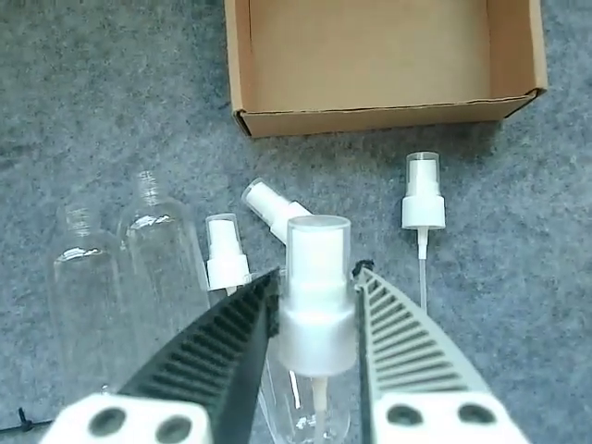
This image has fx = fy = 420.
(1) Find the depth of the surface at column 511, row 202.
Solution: Depth: 23.6 cm.
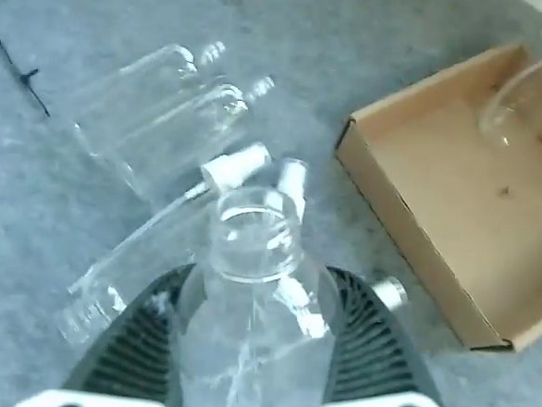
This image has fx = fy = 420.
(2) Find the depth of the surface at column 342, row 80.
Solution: Depth: 31.0 cm.
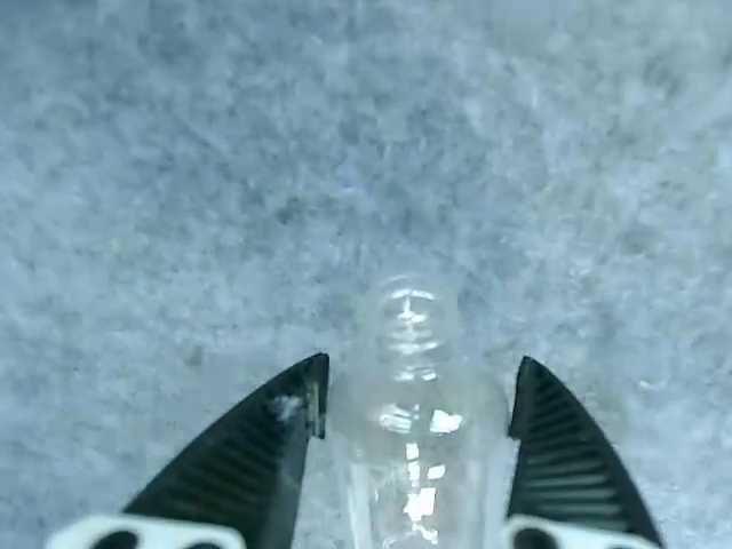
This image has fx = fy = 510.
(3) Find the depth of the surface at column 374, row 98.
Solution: Depth: 10.6 cm.
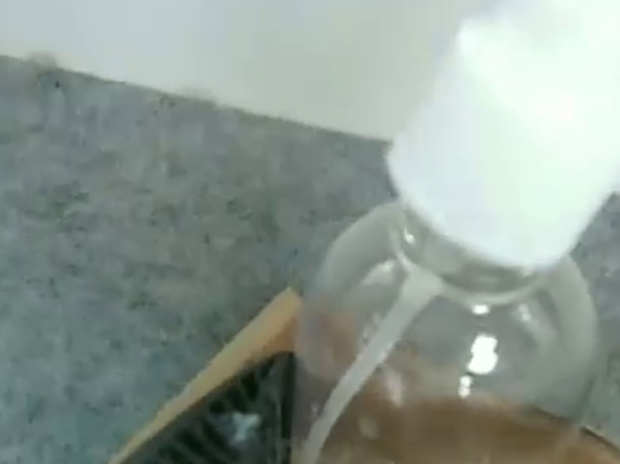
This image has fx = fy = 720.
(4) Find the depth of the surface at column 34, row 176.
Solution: Depth: 24.4 cm.
